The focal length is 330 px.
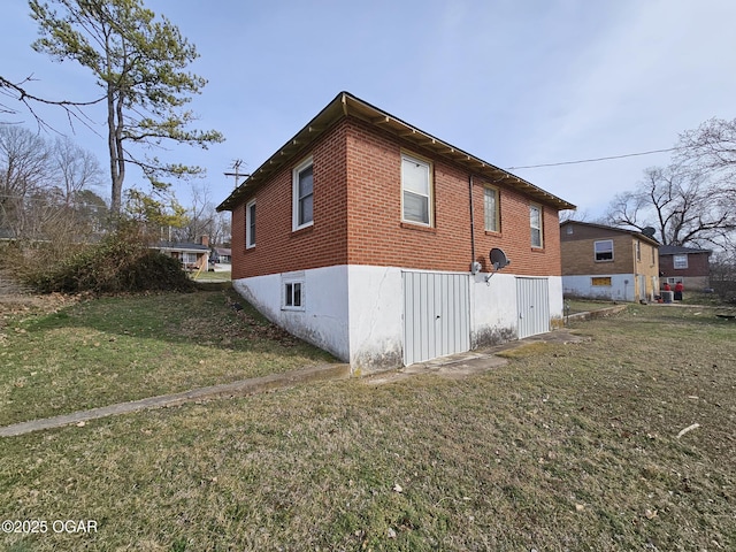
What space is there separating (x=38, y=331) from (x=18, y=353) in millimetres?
1330

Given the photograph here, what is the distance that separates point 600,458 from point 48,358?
7.15 meters

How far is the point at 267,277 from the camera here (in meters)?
8.53

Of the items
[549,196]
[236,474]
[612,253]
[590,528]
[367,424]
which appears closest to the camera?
[590,528]

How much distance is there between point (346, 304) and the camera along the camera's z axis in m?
5.52

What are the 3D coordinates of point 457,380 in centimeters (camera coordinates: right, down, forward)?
(142, 166, 523)

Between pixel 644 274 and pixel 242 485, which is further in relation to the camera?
pixel 644 274

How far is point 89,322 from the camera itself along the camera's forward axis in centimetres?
686

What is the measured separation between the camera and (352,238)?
5566 millimetres

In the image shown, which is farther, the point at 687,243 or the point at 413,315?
the point at 687,243

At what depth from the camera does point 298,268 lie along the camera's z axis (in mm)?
7047

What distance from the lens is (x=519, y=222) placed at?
9.70 metres

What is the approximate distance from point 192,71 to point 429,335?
15.9 m

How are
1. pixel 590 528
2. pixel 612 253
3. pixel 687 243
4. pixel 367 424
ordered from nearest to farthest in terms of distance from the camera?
pixel 590 528 → pixel 367 424 → pixel 612 253 → pixel 687 243

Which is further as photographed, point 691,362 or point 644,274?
point 644,274

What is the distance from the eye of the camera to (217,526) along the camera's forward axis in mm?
2039

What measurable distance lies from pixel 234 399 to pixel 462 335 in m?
5.11

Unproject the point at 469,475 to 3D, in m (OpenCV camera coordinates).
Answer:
(0.83, 1.62, 2.66)

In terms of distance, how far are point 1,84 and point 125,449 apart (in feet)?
12.3

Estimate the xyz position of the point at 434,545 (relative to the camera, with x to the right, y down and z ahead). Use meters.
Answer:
(0.40, 1.61, 1.97)

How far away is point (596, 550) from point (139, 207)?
18403 millimetres

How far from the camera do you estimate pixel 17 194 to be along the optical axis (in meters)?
19.5

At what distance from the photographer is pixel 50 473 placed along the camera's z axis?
2.46 meters
